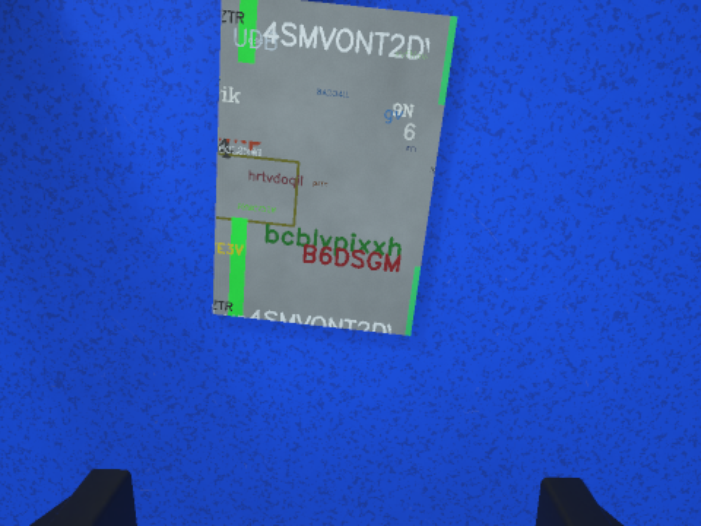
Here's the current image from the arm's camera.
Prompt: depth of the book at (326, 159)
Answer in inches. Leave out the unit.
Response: 11.7

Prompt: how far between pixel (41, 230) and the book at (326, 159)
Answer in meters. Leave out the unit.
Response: 0.198

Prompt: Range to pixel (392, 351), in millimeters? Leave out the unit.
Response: 345

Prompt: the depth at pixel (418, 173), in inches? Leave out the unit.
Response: 11.7

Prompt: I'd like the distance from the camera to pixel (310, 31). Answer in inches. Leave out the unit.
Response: 11.0

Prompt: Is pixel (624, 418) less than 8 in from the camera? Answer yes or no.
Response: no

